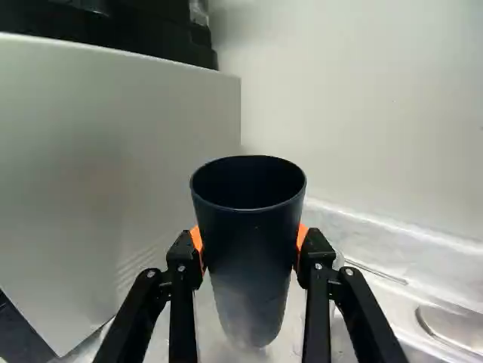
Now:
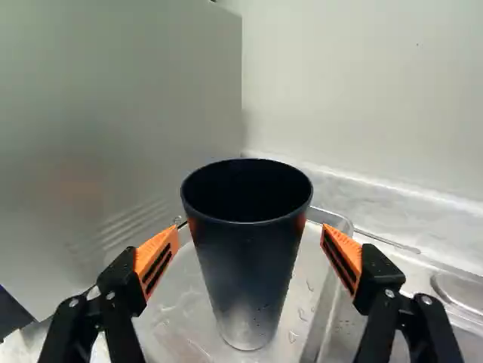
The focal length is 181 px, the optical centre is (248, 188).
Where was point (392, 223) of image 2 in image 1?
[381, 255]
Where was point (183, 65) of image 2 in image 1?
[192, 125]
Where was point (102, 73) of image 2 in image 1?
[127, 144]
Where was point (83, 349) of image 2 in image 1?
on the gripper
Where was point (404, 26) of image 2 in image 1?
[382, 86]
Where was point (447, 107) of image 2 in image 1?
[423, 155]
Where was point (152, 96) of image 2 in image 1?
[166, 154]
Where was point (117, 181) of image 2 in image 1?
[133, 227]
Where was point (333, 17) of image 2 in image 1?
[320, 76]
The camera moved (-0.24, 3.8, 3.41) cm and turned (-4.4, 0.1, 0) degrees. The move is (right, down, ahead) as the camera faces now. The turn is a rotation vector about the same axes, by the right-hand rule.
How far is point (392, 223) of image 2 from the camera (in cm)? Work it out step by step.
Match in image 1: (381, 255)
Lens distortion: small
Without the rotation = (381, 255) rotated by (4.4, -0.1, 0) degrees = (377, 240)
Disparity in y = 240 - 223 = 17 px
Pixels from centre = 240 - 188 = 52 px
Depth = (focal length * move down - pixels from centre * move ahead) / disparity = (181 * 3.8 - 52 * 3.41) / 17 = (687.8 - 177.32) / 17 = 510.48 / 17 = 30.0 cm
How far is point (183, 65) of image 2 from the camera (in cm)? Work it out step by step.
Match in image 1: (192, 125)
Lens distortion: small
Without the rotation = (192, 125) rotated by (4.4, -0.1, 0) degrees = (190, 109)
Disparity in y = 109 - 65 = 44 px
Pixels from centre = 109 - 188 = -79 px
Depth = (focal length * move down - pixels from centre * move ahead) / disparity = (181 * 3.8 - (-79) * 3.41) / 44 = (687.8 - (-269.39)) / 44 = 957.19 / 44 = 21.8 cm
